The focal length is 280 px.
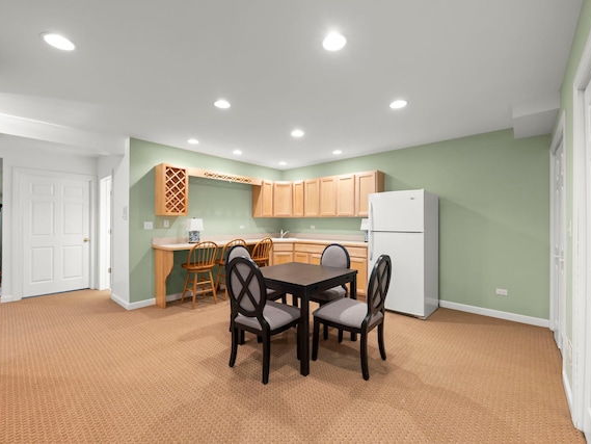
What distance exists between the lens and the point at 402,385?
2211 millimetres

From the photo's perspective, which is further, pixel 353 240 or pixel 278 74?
pixel 353 240

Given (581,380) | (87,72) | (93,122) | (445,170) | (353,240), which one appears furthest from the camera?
(353,240)

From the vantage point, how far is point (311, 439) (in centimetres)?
165

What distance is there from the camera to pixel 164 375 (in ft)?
7.59

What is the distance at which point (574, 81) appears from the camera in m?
1.79

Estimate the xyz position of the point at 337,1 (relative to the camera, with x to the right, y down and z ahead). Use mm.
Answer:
(237, -1258, 1605)

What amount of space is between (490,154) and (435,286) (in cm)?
195

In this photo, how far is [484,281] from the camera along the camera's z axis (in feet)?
12.7

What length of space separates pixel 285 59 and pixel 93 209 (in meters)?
4.81

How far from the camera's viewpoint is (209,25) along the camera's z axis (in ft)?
5.89

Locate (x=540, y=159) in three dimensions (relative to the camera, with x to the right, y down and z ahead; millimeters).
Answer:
(2985, -760, 3478)

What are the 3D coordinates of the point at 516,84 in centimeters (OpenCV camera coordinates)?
(198, -123, 256)

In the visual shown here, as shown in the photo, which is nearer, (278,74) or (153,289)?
(278,74)

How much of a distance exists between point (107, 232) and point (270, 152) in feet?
11.2

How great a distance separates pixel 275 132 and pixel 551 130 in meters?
3.29

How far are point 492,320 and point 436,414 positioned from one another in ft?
7.83

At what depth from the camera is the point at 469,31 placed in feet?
6.12

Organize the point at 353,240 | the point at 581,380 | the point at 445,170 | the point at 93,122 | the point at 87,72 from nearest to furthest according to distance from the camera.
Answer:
1. the point at 581,380
2. the point at 87,72
3. the point at 93,122
4. the point at 445,170
5. the point at 353,240

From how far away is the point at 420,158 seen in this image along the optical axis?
444 centimetres

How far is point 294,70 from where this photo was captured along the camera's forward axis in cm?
230

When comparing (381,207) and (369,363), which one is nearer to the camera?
(369,363)

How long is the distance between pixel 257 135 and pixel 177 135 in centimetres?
115
